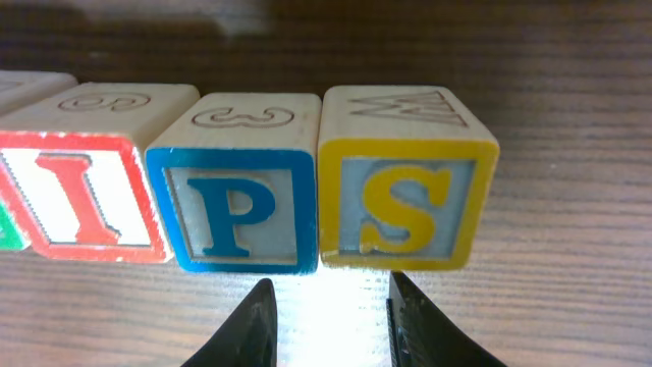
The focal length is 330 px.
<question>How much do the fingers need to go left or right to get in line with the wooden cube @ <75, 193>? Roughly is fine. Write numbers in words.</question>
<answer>left: five centimetres</answer>
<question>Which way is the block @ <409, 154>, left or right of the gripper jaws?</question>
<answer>right</answer>
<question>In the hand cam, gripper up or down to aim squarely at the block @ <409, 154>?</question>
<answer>up</answer>
